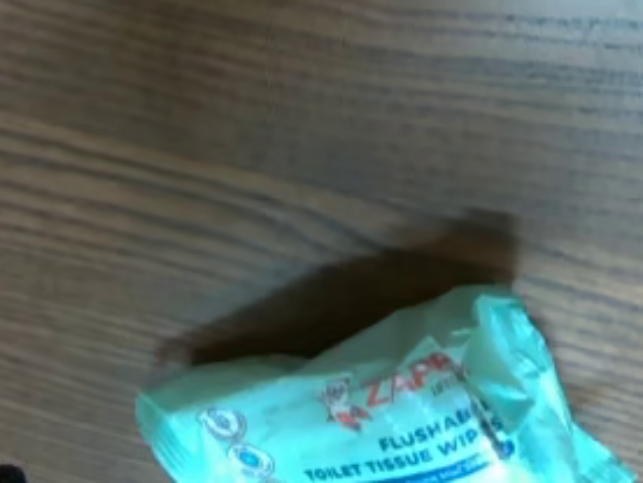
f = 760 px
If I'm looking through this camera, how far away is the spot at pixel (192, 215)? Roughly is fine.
0.22 m
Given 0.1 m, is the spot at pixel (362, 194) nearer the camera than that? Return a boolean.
false
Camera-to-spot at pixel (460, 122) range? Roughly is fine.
0.20 m
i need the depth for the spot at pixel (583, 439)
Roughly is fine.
0.21 m
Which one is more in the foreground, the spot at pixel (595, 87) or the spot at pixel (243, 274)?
the spot at pixel (595, 87)
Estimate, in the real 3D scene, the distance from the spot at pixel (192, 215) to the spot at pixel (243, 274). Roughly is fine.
0.02 m
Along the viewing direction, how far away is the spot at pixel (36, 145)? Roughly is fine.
0.22 m
